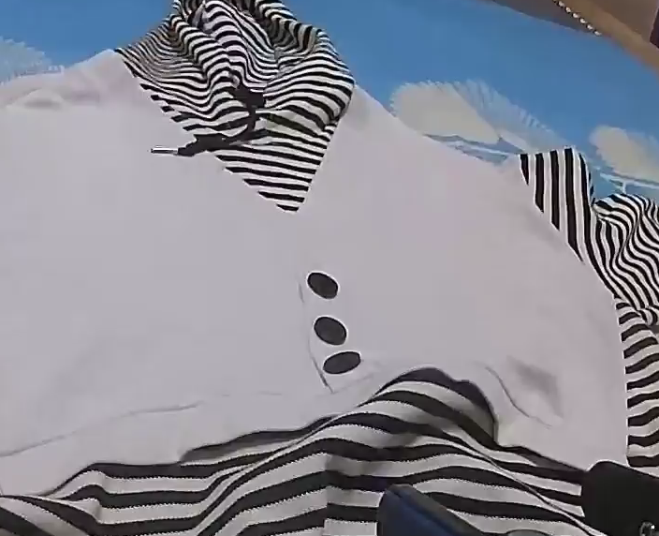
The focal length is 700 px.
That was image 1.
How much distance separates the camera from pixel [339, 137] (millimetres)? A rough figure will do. 633
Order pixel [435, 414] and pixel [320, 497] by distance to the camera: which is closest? pixel [320, 497]
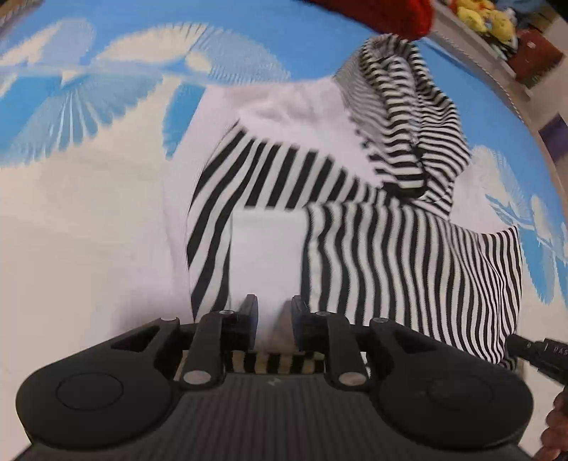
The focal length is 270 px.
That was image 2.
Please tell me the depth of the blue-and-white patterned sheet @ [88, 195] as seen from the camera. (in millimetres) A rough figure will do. 177
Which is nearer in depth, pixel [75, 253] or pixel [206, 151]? pixel [75, 253]
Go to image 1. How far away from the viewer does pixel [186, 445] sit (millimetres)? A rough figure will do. 313
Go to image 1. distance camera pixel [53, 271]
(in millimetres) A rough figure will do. 383
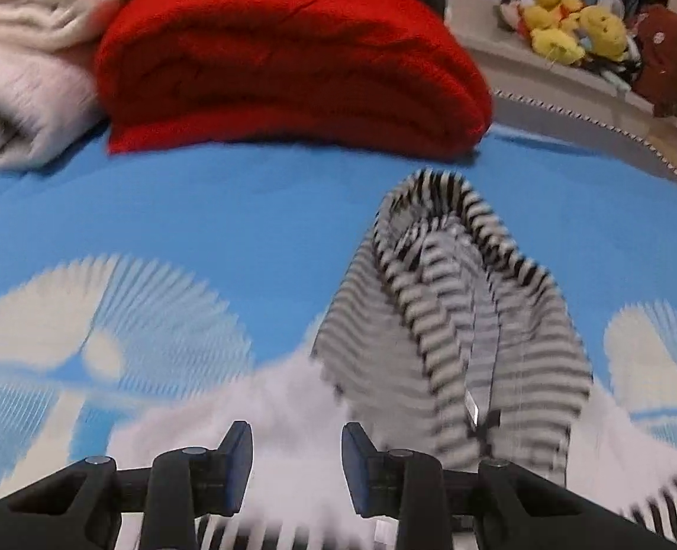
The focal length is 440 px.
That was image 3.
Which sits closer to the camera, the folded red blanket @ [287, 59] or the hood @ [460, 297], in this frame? hood
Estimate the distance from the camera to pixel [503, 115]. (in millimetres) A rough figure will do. 919
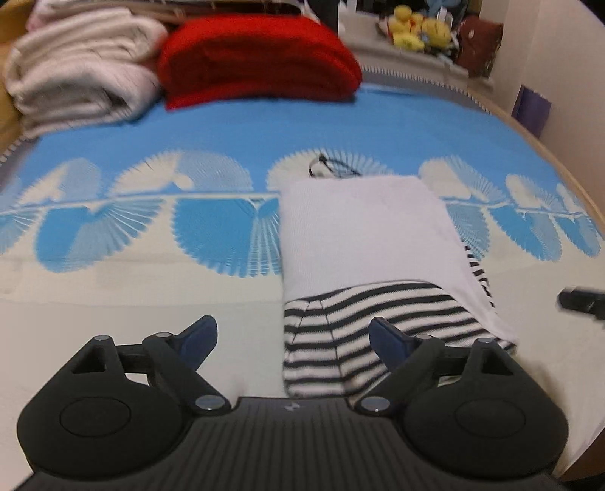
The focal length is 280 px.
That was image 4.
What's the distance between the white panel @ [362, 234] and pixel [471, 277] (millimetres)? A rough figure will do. 159
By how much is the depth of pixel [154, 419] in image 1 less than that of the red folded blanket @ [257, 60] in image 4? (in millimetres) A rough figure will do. 290
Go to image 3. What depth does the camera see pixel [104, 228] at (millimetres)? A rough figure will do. 442
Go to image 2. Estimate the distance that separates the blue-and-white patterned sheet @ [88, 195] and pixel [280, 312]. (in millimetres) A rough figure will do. 182
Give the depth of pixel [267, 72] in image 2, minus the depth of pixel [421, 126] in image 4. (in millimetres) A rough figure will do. -439
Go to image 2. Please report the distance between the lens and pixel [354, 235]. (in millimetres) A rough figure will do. 228
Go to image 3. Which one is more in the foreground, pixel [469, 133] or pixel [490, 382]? pixel [490, 382]
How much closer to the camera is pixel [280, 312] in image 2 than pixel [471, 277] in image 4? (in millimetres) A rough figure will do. 128
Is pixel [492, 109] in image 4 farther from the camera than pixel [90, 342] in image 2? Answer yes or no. Yes.
